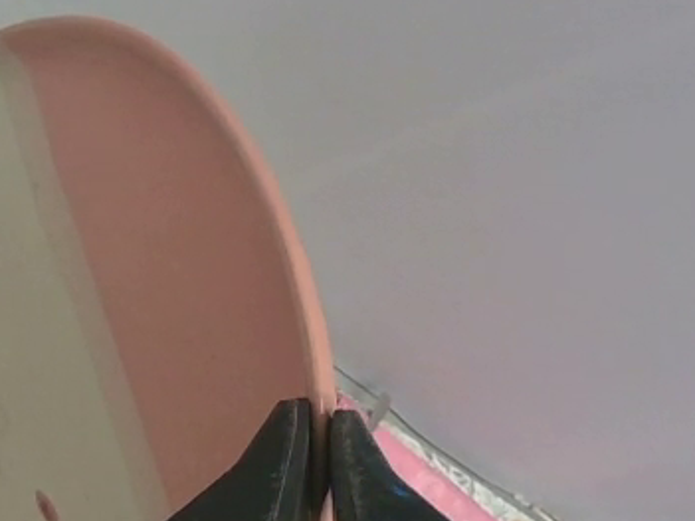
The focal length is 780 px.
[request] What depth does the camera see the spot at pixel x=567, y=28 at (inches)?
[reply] 14.2
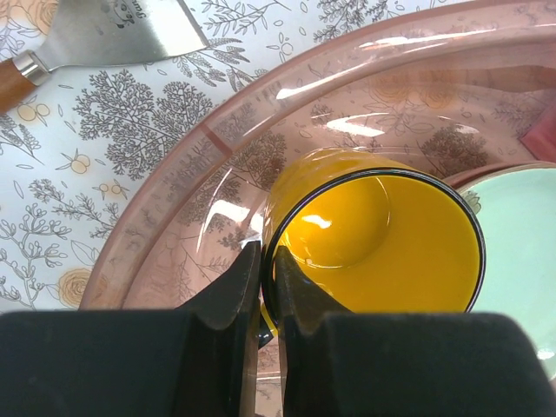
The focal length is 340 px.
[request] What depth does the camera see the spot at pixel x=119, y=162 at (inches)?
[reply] 9.9
